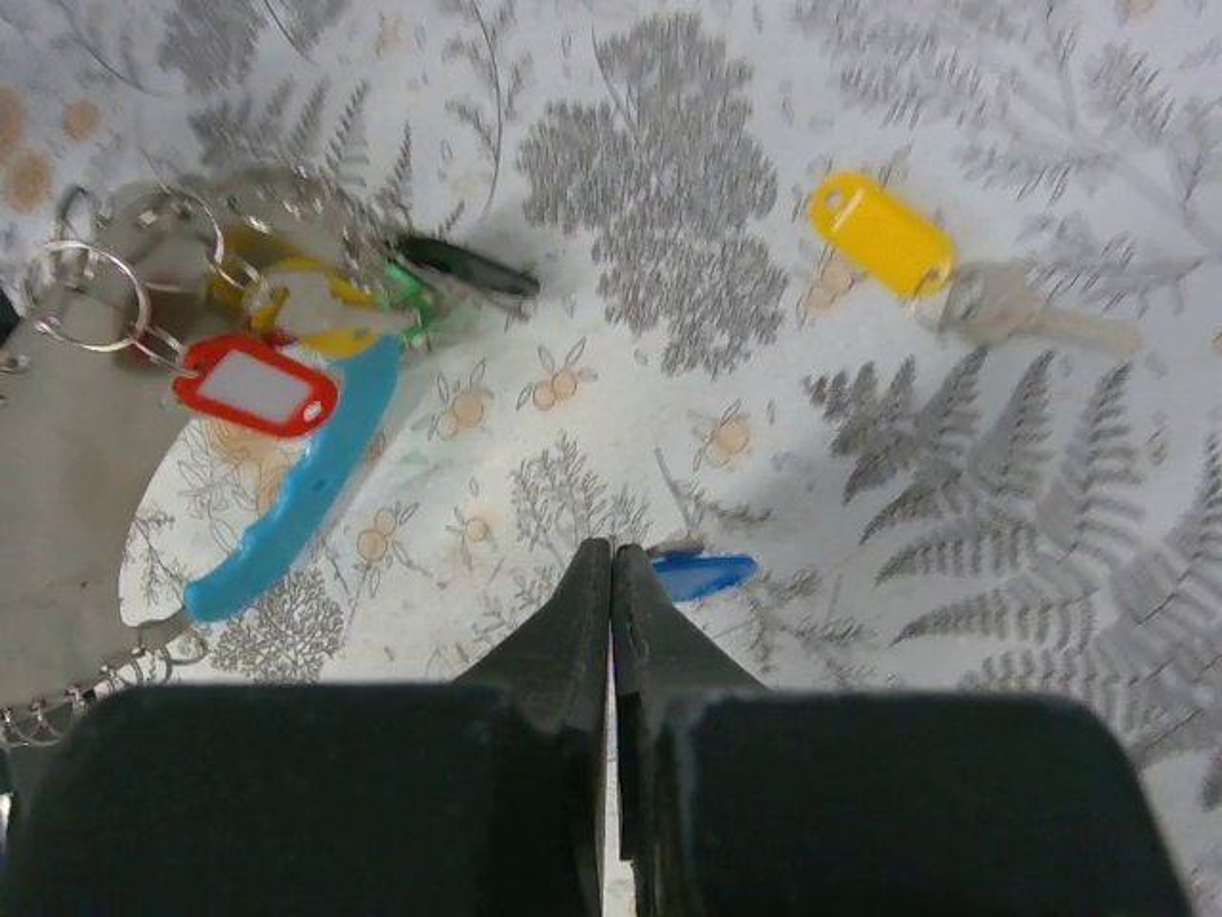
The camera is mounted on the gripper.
Which half of the frame is the better place to drop a tool that must not touch the yellow tag at pixel 884,237, right or left?
A: left
B: right
A: left
If the photo were rotated a quarter turn clockwise, would the yellow tag at pixel 884,237 end up nearer the bottom or top?
A: top
B: bottom
B: bottom
